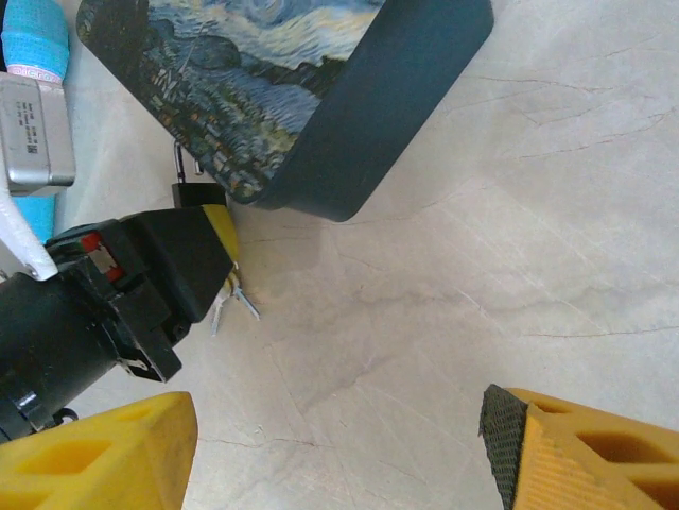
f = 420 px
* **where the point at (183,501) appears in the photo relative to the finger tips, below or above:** Below.
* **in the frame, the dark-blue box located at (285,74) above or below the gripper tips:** Above.
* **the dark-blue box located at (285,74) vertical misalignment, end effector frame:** Up: 65 mm.
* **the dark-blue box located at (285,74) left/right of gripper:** Left.
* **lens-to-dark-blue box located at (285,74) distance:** 146 mm.
